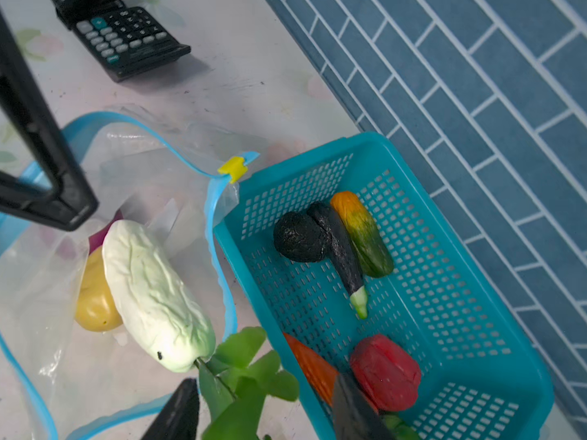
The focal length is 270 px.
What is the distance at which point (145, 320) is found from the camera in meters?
0.157

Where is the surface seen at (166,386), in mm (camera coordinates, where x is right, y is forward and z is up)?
(-137, 276, -169)

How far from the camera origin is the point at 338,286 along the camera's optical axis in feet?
1.302

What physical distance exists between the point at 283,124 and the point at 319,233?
0.700 ft

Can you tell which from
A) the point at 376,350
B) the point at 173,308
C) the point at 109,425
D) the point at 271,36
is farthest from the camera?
the point at 271,36

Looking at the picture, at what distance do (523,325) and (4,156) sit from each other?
2.561 feet

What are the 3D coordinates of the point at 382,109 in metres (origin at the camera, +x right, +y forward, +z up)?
(0.154, 0.524, 0.183)

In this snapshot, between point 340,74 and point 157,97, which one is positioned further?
point 340,74

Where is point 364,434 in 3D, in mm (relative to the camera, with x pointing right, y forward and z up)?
(17, 68, -49)

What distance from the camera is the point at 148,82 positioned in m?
0.408

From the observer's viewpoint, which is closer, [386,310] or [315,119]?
[386,310]

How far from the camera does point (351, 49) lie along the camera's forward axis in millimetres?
524

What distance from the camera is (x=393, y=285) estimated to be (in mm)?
428

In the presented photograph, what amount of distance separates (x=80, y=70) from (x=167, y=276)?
0.380m

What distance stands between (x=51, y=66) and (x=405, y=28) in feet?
1.686

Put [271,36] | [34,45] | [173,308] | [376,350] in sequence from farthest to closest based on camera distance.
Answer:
[271,36], [34,45], [376,350], [173,308]

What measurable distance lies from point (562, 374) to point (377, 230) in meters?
0.383

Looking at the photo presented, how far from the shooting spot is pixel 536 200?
0.411 m

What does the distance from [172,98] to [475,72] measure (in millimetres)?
423

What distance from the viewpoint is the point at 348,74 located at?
0.548 metres

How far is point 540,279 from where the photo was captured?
17.55 inches

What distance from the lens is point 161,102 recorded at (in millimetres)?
404

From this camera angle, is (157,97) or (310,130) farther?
(310,130)
